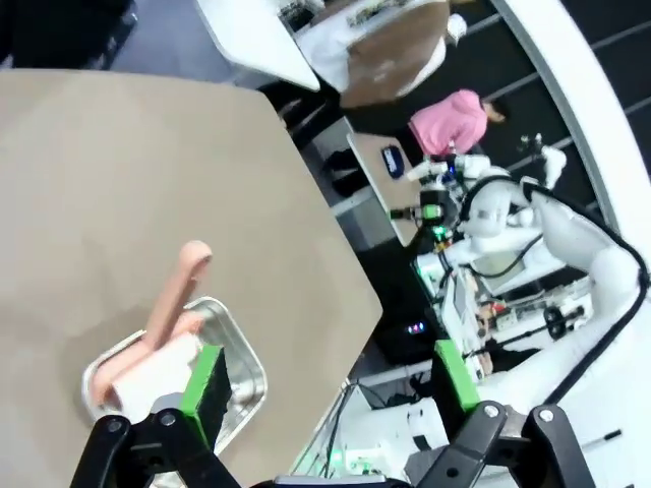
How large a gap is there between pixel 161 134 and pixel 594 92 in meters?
4.300

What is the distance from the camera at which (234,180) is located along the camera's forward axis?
57.1cm

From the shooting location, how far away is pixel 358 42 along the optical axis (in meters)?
1.456

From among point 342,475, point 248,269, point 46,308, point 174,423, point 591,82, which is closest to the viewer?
point 174,423

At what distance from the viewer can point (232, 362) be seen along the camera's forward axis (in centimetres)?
37.7

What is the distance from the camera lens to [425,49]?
53.85 inches

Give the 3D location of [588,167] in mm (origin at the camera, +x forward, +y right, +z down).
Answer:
(3479, 3091, -964)

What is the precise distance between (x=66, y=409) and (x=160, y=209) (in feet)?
0.848

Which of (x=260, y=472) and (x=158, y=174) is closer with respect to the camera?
(x=260, y=472)

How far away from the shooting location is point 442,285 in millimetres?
1721

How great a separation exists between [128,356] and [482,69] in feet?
15.208

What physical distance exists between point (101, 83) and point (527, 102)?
176.86 inches

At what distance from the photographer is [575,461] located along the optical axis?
0.222 ft

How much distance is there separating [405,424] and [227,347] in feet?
1.527

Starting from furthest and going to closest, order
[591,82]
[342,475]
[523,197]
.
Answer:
[591,82]
[523,197]
[342,475]

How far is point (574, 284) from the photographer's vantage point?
3854 mm

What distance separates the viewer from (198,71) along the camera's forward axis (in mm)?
2162

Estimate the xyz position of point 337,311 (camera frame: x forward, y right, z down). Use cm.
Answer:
(67.0, 2.3, 11.4)

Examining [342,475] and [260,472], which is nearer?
[260,472]

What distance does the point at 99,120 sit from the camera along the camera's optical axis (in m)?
0.378

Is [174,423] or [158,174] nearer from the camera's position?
[174,423]

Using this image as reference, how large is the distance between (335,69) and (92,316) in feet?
5.035

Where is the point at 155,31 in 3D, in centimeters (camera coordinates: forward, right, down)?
(182.5, -104.1, -134.3)
